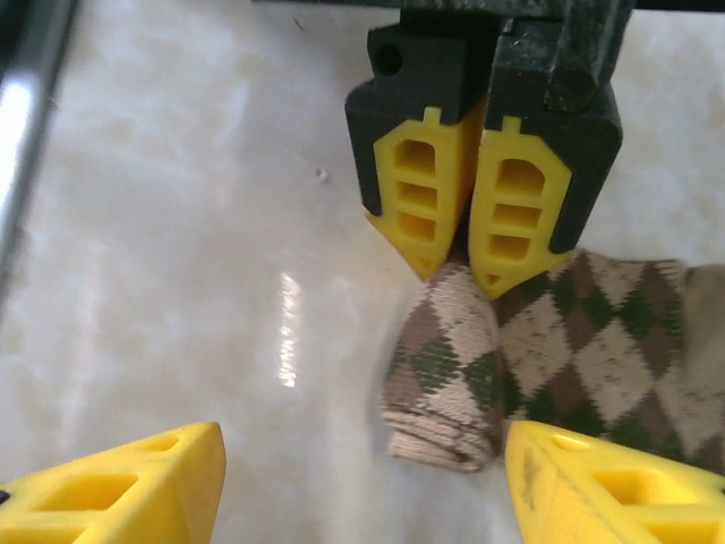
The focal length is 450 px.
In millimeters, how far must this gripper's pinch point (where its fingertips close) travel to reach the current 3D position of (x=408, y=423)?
26

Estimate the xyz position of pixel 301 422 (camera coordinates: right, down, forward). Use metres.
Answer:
(-0.018, 0.043, 0.132)

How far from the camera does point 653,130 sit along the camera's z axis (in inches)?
8.16

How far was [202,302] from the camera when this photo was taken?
0.445ft

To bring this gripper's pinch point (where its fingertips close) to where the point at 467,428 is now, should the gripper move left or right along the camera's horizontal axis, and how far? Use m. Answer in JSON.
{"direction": "right", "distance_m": 0.025}

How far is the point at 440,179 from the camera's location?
4.13 inches

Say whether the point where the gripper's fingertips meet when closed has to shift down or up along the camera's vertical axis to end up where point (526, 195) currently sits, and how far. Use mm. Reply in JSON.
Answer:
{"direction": "up", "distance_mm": 53}

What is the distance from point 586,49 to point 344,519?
127 millimetres

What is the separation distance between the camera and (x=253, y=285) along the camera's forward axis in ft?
0.462

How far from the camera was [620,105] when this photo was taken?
207mm

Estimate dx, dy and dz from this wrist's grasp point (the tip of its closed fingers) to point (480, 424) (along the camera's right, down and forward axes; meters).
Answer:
(0.029, 0.001, 0.016)

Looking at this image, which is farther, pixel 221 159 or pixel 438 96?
pixel 221 159

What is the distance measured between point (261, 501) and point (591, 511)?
0.092 m

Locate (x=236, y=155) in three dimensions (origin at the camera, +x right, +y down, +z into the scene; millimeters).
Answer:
(-44, -42, 153)

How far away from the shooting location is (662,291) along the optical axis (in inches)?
6.20

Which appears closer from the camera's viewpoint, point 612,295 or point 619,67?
point 612,295

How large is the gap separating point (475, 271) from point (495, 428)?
42 millimetres

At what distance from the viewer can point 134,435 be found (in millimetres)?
121

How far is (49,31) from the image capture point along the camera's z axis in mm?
150

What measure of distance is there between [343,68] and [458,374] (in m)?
0.127

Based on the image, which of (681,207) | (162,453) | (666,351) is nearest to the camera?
(162,453)

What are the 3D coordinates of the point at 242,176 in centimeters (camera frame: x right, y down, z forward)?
(-4.1, -3.4, 15.1)

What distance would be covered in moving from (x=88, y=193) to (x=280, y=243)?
0.199ft

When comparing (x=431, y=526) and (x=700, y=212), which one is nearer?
(x=431, y=526)

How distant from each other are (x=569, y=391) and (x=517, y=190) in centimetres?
8.0

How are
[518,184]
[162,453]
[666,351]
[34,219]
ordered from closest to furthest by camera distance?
[162,453] < [518,184] < [34,219] < [666,351]

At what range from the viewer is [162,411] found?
0.124 m
